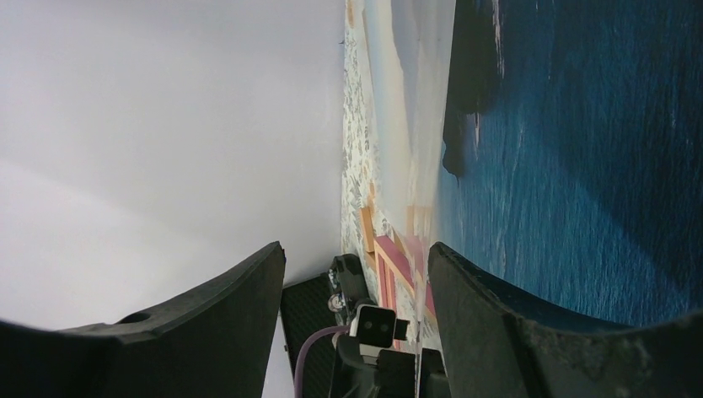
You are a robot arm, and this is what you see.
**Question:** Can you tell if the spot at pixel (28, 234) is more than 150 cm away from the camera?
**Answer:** No.

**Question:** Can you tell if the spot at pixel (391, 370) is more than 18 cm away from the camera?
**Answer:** Yes.

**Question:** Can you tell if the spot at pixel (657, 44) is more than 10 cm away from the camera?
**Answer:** Yes.

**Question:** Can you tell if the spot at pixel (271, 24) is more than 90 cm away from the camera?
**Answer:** No.

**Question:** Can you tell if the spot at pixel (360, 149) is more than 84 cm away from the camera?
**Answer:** No.

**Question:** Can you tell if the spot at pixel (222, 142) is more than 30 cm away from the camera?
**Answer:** Yes.

